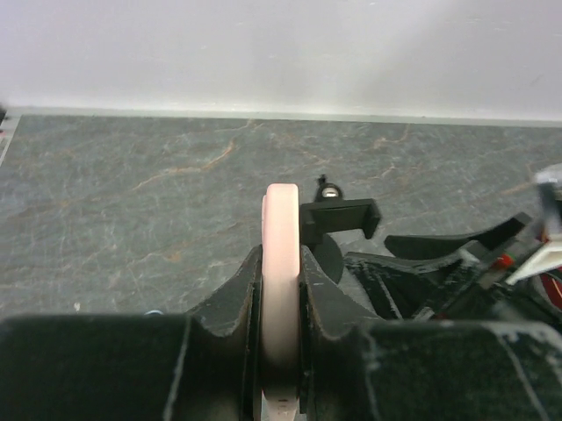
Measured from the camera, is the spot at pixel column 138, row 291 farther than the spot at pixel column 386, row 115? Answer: no
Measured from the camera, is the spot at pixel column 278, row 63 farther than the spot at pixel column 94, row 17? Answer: yes
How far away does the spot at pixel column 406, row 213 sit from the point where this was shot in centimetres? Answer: 55.2 cm
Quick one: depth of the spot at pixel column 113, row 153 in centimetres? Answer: 54.3 cm
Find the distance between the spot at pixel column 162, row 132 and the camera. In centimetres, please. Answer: 57.6 cm
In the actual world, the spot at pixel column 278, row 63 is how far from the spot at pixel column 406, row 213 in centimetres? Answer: 32.2 cm
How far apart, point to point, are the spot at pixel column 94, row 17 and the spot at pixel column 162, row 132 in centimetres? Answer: 18.1 cm
